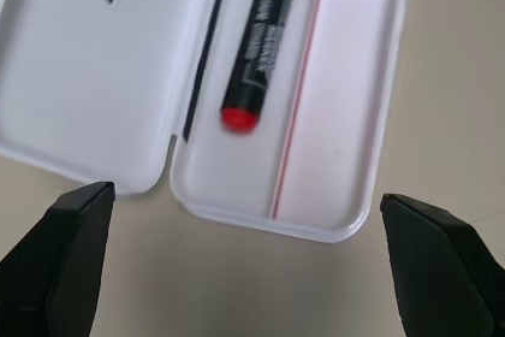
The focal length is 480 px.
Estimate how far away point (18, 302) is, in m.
0.077
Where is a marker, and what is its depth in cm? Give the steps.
Location: (255, 64)
Edges: (252, 8), (286, 18)
Apparent size = √((286 − 252)² + (18 − 8)²) = 35 px
Physical size ≈ 1.7 cm
Distance = focal length × physical size ÷ apparent size = 480 × 1.7 ÷ 35 = 23.3 cm
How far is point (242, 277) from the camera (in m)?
0.207
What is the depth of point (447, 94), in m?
0.204
